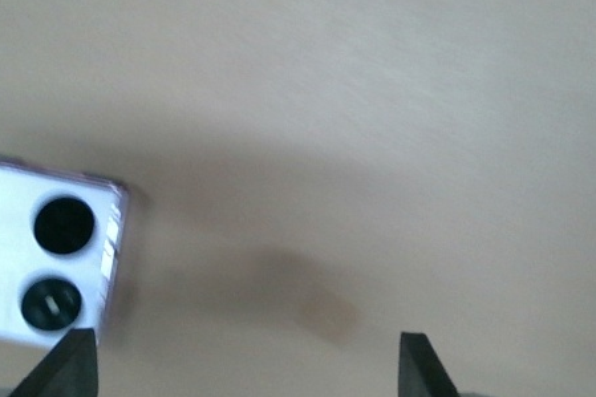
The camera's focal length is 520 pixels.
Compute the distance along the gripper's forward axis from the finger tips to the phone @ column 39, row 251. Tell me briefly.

7.8 cm.

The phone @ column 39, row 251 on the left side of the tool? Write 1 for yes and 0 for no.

1

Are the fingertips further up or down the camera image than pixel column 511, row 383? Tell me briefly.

In the camera image, the fingertips appear further up.

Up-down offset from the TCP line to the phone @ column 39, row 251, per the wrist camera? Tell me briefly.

Jog 0.6 cm up.

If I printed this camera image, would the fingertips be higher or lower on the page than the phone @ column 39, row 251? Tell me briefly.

In the camera image, the fingertips appear lower than the phone @ column 39, row 251.

